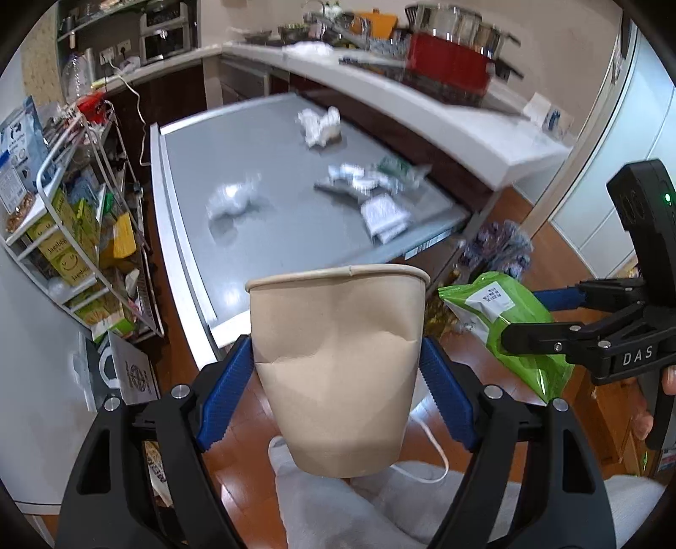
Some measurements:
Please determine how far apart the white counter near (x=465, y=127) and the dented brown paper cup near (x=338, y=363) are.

12.9 inches

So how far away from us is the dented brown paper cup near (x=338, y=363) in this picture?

3.8 inches

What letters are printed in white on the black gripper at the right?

DAS

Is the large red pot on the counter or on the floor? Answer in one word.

counter

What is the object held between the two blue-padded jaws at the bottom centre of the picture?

a dented brown paper cup

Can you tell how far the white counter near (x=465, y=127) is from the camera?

10.4 inches

